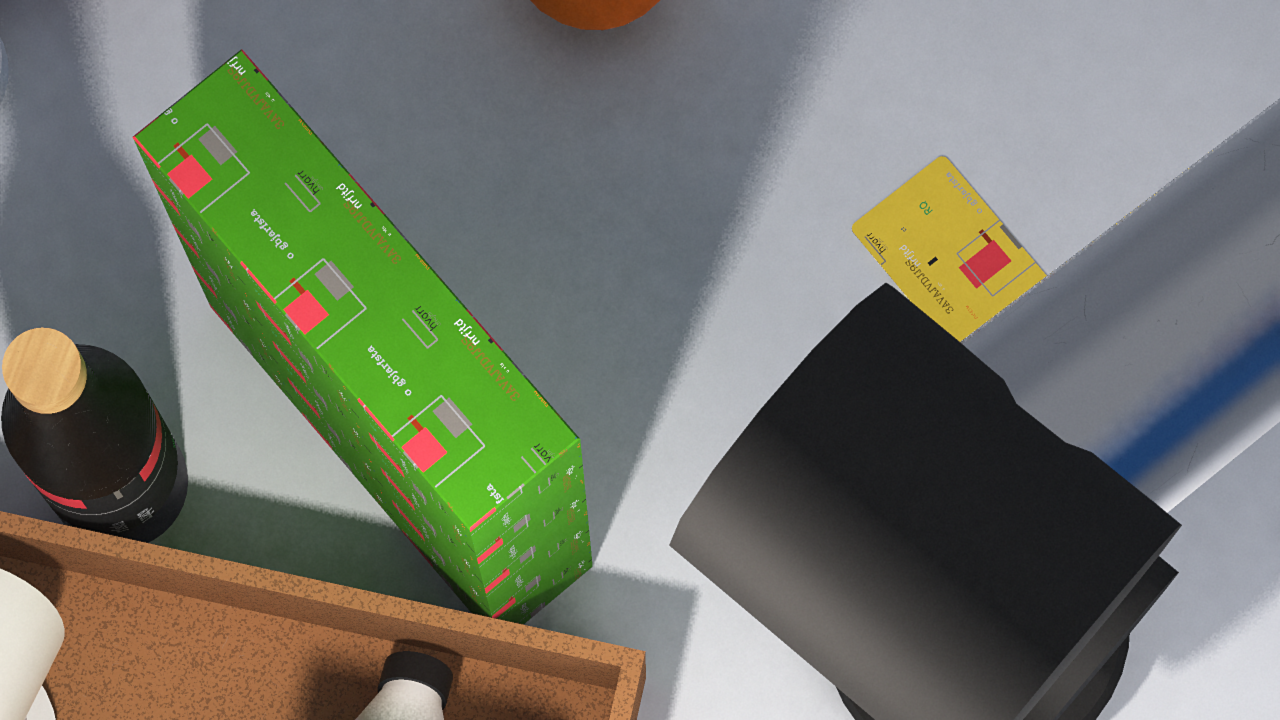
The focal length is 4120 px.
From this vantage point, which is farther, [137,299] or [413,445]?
[137,299]

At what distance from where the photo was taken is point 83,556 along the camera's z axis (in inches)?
68.14

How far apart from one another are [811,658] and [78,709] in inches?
26.95

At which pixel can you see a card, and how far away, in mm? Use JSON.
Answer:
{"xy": [947, 249], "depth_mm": 1814}

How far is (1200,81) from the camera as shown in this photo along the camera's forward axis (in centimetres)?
183.2

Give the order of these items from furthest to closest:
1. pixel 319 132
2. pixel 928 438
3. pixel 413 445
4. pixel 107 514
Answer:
pixel 319 132 > pixel 107 514 > pixel 413 445 > pixel 928 438

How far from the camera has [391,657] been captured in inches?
68.57

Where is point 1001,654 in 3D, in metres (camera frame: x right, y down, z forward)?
(0.098, 0.080, 1.112)

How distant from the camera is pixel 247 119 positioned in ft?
5.07

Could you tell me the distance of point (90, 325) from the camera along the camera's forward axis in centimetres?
181.0

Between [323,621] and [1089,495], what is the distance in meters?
0.69

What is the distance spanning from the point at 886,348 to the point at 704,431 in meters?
0.67

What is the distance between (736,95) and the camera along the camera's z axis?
183.1cm

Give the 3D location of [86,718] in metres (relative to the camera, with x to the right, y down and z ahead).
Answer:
(-0.238, 0.154, 1.768)

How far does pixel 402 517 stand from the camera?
1731 millimetres

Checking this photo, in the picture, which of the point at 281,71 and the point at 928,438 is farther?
the point at 281,71

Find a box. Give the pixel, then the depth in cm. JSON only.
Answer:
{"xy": [371, 345], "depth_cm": 152.5}

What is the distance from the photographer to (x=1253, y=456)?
179.4cm

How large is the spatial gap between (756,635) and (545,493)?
246mm
